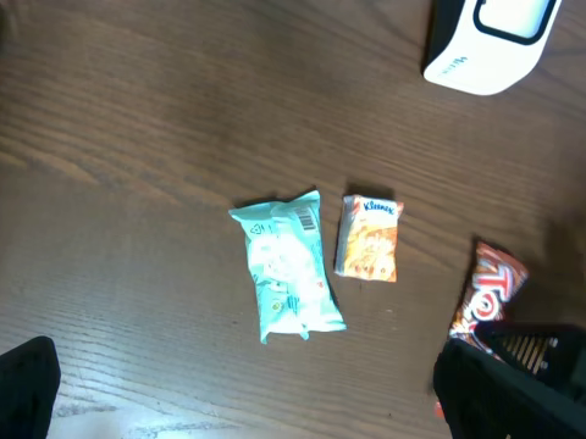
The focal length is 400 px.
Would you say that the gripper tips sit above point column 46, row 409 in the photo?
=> yes
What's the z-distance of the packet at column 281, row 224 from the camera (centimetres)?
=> 33.5
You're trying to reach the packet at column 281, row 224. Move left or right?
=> right
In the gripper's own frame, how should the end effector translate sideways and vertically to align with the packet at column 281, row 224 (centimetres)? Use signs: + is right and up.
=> 3.1, -7.8
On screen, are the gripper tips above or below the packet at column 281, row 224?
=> below
